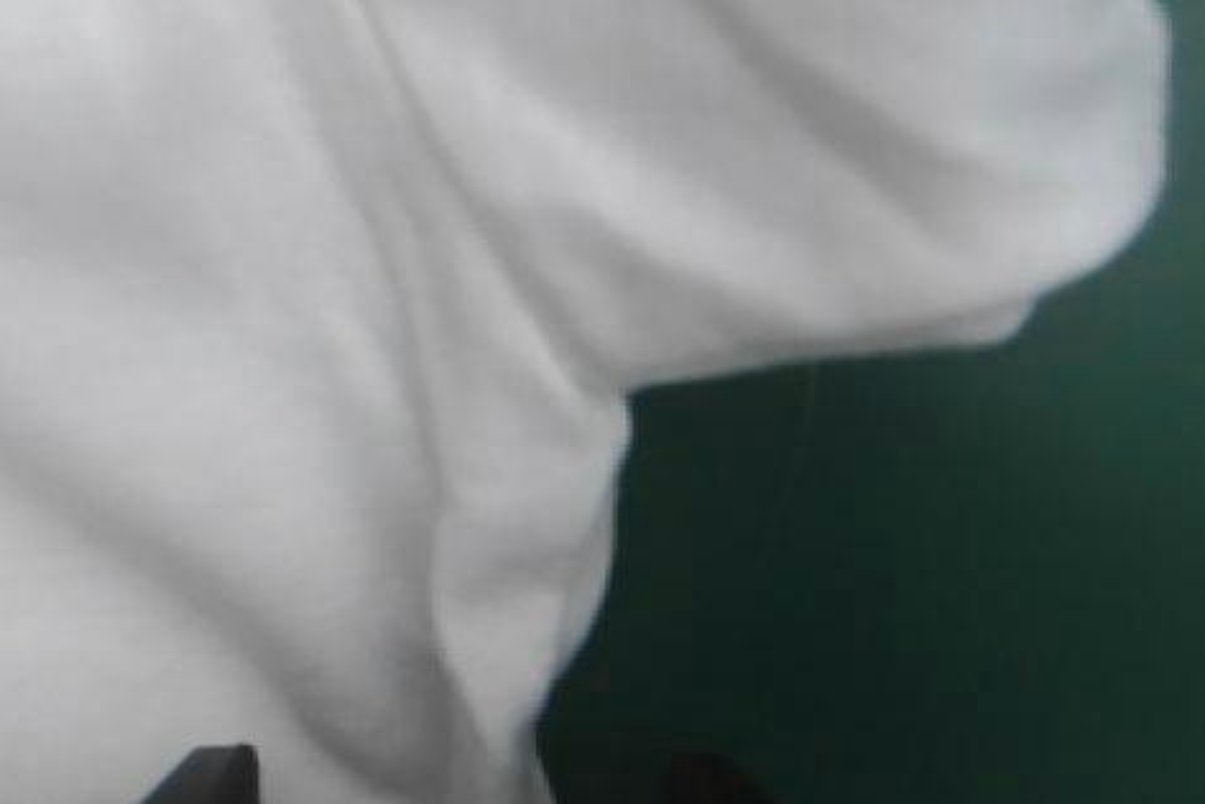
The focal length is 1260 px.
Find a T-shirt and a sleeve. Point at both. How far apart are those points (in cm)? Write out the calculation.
T-shirt: at (144, 345), depth ~ 11.8 cm
Sleeve: at (728, 162), depth ~ 9.9 cm
Gap across the image ~ 5.2 cm
Depth gap = 11.8 - 9.9 = 1.9 cm
Total distance = sqrt(gap across the image**2 + depth gap**2) = sqrt(5.2**2 + 1.9**2) = 5.5 cm
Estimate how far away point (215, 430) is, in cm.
11.9
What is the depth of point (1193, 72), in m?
0.095
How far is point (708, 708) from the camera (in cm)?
12.6
